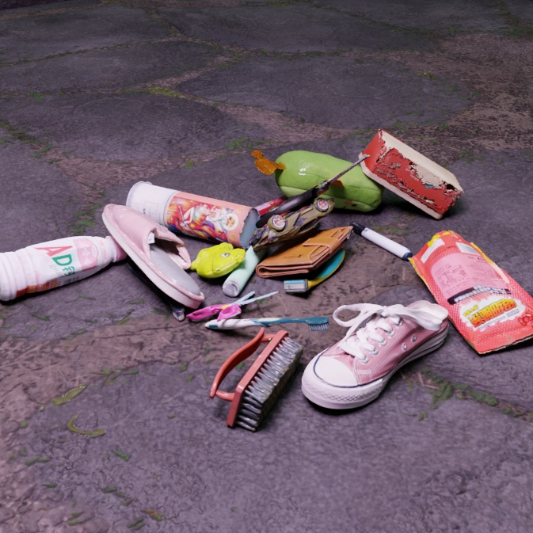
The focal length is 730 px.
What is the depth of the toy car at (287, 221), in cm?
110.0
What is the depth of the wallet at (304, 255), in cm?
109.4
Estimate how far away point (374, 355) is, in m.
0.84
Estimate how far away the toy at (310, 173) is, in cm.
124.5
